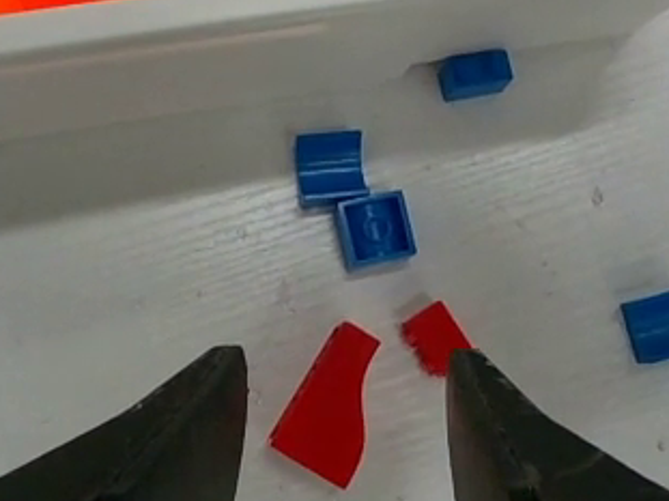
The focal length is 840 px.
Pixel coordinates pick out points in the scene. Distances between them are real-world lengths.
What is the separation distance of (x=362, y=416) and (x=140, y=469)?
9.8cm

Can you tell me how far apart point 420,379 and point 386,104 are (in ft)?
0.225

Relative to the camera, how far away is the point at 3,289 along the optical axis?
194 millimetres

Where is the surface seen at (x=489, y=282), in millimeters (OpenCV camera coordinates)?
(38, 8, 206)

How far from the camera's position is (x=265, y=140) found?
0.206 metres

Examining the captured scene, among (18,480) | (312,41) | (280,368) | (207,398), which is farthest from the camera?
(280,368)

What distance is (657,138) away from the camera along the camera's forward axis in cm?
21.7

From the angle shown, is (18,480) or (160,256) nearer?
(18,480)

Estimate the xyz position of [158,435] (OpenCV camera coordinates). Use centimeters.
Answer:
(-2.1, 2.2, 10.2)

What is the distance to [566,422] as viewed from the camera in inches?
7.96

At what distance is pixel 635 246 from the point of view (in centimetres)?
21.1

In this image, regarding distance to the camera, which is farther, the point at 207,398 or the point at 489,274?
the point at 489,274

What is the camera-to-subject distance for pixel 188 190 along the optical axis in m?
0.202

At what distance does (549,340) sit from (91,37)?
12.7 cm

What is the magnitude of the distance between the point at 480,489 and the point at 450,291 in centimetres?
10.3

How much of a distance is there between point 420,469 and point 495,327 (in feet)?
0.127

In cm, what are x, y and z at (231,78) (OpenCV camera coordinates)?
(-2.2, -3.7, 18.3)

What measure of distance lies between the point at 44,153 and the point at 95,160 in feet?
0.038

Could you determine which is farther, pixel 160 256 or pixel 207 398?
pixel 160 256

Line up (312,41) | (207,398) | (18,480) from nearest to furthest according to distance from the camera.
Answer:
(18,480)
(207,398)
(312,41)

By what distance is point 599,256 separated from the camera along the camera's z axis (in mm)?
210

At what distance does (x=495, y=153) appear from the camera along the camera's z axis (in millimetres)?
212

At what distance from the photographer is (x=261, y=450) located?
194mm
